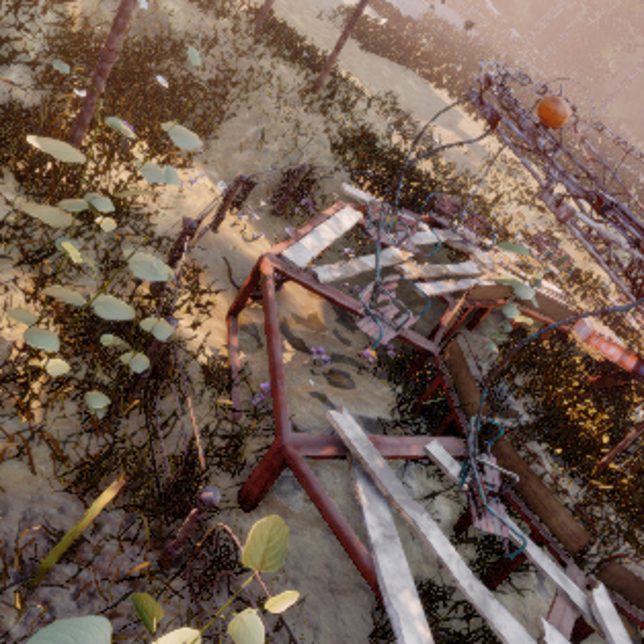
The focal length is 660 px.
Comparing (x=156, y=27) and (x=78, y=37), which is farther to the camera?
(x=156, y=27)

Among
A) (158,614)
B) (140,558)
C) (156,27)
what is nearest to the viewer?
(158,614)

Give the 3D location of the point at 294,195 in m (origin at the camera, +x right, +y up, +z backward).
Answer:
(-0.41, 2.27, -12.11)

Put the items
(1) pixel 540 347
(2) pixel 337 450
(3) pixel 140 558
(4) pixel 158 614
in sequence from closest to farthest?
(4) pixel 158 614, (3) pixel 140 558, (2) pixel 337 450, (1) pixel 540 347

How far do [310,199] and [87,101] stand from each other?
424 cm

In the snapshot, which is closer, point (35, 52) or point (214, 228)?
point (214, 228)

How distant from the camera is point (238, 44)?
14.7m

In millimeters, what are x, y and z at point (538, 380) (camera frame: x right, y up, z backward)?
(4024, -1084, -11616)

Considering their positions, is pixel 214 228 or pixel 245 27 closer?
pixel 214 228

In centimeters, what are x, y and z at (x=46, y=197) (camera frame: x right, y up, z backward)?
(-327, 151, -867)

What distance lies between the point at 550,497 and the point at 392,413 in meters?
2.38

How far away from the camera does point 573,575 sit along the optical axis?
672 centimetres

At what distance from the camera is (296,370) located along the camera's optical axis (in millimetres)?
8832

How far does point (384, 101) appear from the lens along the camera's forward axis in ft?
65.8

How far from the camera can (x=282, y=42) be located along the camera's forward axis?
1736 cm

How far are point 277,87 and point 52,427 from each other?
10302 mm

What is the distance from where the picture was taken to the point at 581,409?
11.0 meters

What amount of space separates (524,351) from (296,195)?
5010mm

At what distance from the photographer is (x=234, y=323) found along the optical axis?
8922 mm

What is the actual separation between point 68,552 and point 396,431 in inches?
172

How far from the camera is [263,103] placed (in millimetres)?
14102

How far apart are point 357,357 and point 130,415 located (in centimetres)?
375

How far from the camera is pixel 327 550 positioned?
21.7 ft
